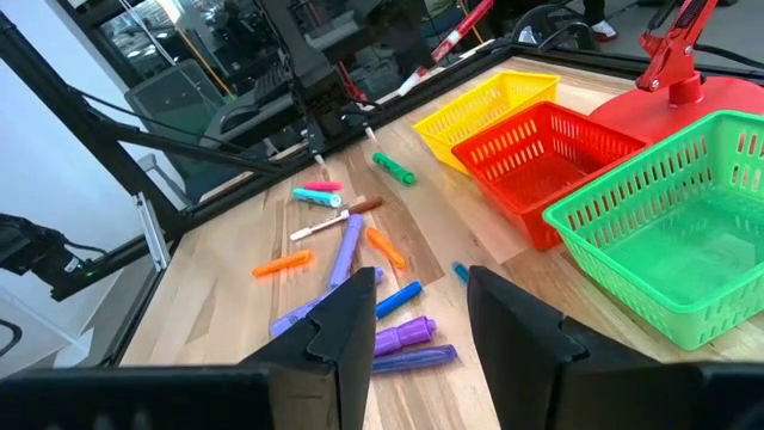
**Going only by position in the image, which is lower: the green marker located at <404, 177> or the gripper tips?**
The gripper tips.

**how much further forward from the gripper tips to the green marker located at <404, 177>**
About 40.5 cm.

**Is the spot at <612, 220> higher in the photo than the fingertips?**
Yes.

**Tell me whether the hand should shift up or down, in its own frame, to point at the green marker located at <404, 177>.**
Down.

